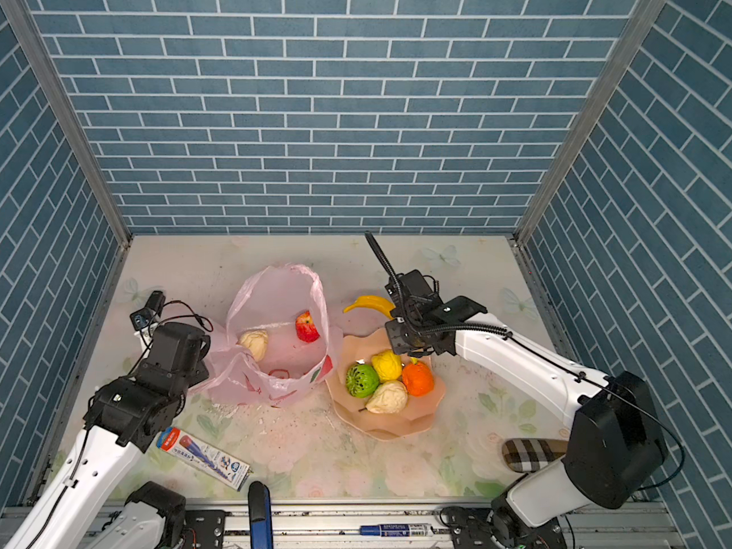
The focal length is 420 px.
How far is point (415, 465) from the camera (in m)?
0.83
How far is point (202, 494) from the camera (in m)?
0.80
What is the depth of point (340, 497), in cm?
79.9
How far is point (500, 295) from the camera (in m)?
1.11
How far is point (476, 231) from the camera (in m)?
1.28
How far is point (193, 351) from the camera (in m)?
0.57
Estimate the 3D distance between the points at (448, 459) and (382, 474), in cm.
14.0
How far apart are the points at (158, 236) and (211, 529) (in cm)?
82.5
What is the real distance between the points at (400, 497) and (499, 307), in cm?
55.3
